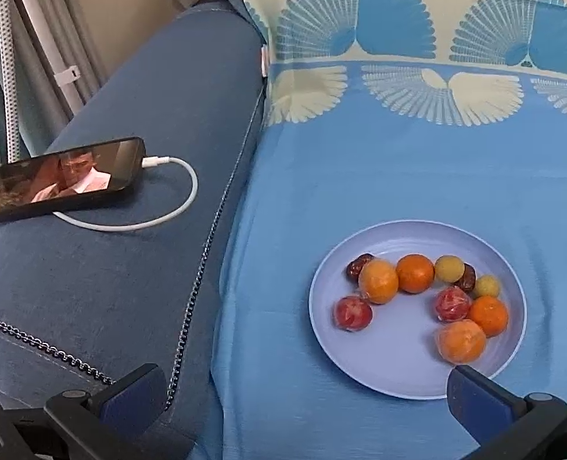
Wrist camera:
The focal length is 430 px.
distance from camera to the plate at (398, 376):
33.7 cm
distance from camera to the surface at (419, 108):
62.8 cm
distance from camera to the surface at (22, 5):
61.7 cm
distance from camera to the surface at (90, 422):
7.9 cm
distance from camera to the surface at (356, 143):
59.2 cm
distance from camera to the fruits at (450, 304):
34.9 cm
